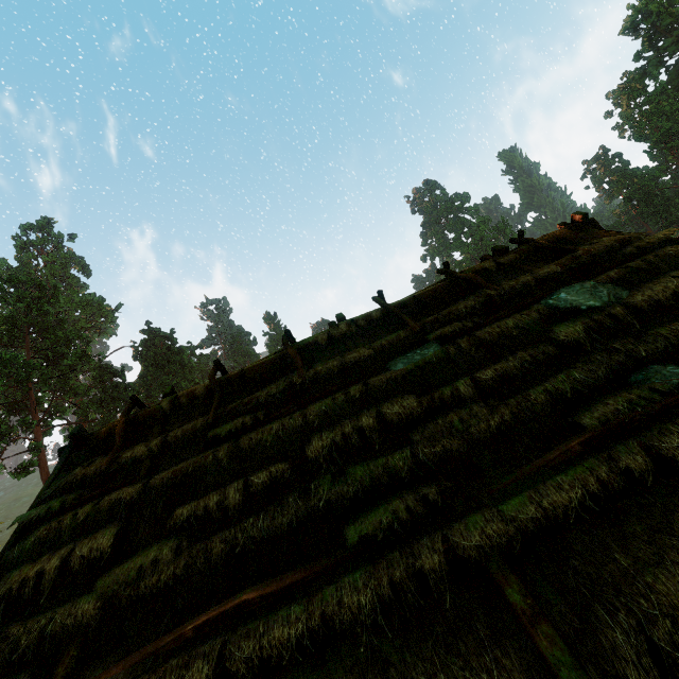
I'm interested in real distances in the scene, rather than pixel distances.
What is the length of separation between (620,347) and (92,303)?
60.1 m

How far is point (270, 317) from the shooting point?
71062mm

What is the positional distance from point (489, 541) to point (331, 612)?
4.64 feet

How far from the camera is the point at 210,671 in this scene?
2.68m

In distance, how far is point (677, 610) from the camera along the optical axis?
223cm

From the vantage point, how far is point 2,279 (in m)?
37.3

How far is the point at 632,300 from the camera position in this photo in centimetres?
479

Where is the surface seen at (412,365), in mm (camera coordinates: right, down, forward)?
(1131, 405, 5285)

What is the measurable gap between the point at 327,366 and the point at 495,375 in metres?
2.83

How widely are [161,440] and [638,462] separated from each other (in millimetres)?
6515

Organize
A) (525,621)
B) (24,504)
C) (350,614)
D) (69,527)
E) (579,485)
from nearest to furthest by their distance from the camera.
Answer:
(525,621), (350,614), (579,485), (69,527), (24,504)

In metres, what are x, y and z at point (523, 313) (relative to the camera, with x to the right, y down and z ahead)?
(2.95, -0.42, 5.45)

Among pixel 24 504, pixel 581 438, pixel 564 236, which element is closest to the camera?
pixel 581 438

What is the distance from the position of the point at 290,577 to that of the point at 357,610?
741 mm

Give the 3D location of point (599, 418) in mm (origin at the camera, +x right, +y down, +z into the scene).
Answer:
(2556, 776, 3332)

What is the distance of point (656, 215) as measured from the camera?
60031mm

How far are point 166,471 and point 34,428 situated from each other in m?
38.0

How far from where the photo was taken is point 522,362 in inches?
187

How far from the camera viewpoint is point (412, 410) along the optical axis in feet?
14.7

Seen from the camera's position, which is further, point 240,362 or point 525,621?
point 240,362

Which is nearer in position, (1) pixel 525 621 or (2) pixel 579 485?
(1) pixel 525 621

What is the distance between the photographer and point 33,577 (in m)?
4.19

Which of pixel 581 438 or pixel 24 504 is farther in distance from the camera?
pixel 24 504
